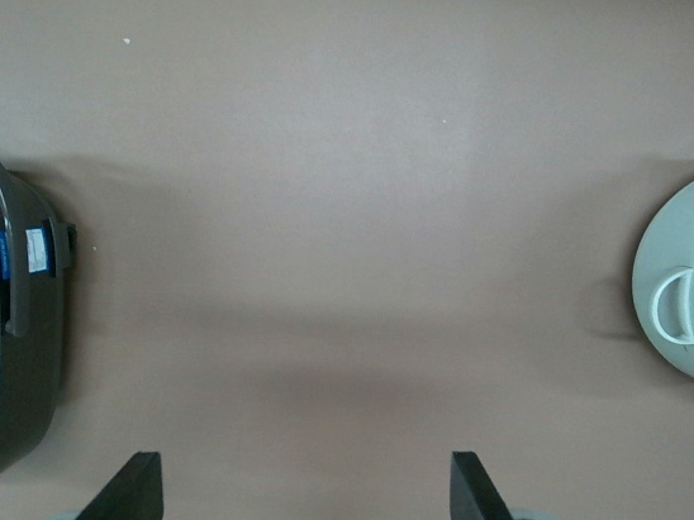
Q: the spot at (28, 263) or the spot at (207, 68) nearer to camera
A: The spot at (28, 263).
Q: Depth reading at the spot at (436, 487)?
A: 23.8 inches.
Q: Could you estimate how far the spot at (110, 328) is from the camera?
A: 23.5 inches.
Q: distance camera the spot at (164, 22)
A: 21.9 inches.
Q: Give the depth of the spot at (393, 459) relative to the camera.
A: 23.7 inches.
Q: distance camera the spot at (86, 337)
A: 23.6 inches.
